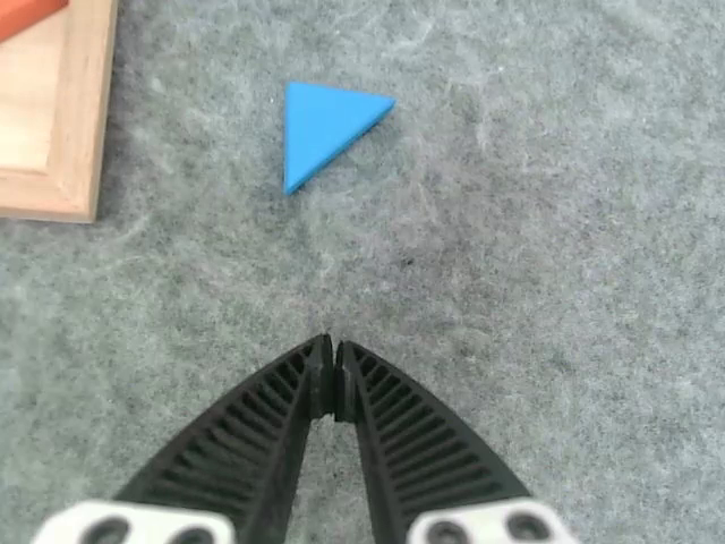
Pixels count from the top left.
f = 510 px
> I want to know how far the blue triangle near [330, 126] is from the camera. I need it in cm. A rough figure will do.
16 centimetres
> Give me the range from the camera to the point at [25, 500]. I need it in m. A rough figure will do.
0.13 metres
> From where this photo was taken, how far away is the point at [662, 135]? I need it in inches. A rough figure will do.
8 inches
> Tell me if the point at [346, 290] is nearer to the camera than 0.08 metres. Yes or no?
No
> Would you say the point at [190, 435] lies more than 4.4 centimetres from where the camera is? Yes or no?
Yes
